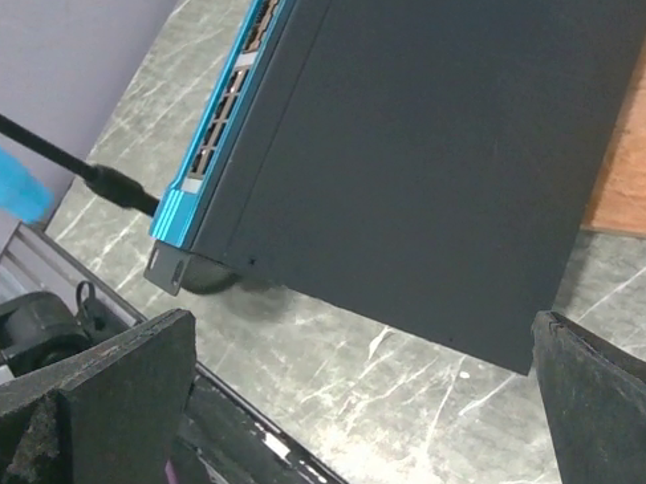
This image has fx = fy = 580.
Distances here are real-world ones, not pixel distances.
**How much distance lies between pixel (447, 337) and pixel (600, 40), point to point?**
249 millimetres

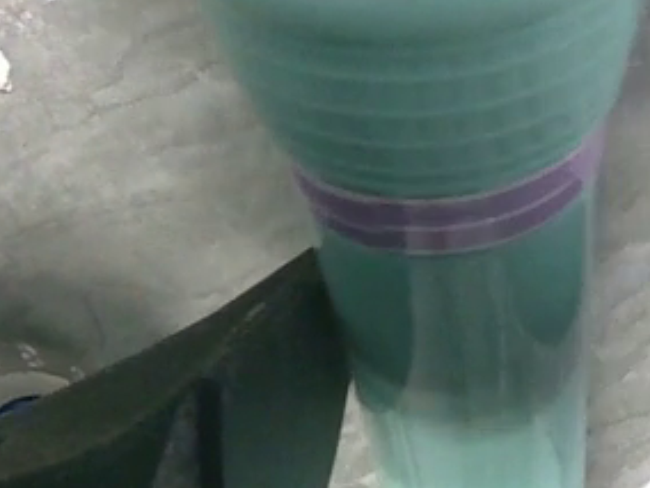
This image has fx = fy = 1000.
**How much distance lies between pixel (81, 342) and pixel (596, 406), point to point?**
93 millimetres

